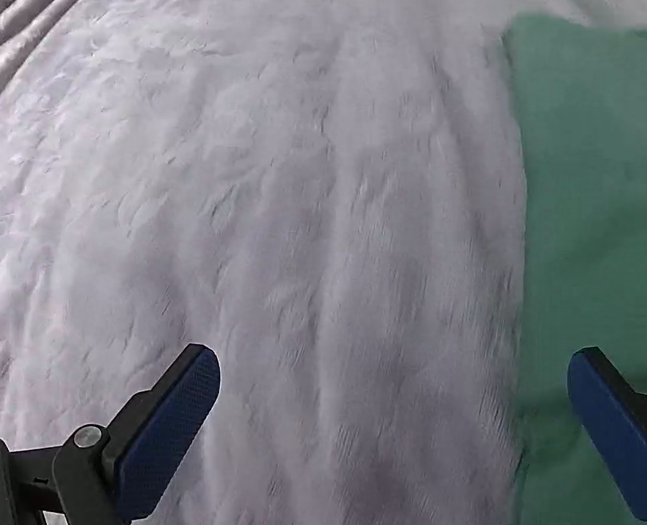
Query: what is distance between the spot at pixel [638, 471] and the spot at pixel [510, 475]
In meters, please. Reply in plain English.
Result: It's about 0.086 meters.
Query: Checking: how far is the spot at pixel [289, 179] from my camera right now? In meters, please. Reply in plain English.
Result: The camera is 0.217 meters from the spot at pixel [289, 179].
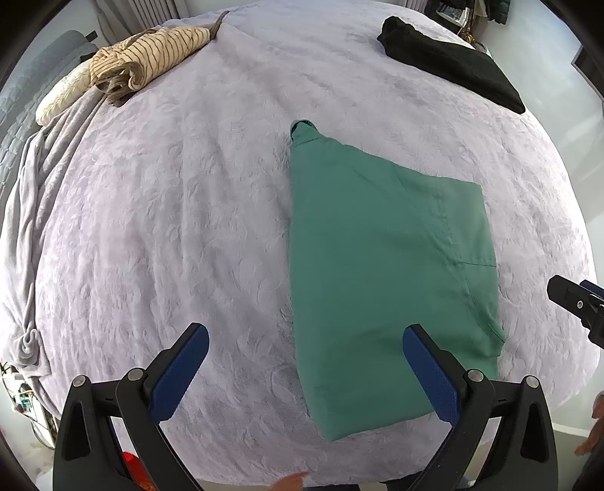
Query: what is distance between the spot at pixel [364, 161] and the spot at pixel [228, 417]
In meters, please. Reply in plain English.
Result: It's about 0.347 meters.
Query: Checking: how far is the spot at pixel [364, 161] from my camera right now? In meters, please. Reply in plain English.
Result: The camera is 0.259 meters from the spot at pixel [364, 161].
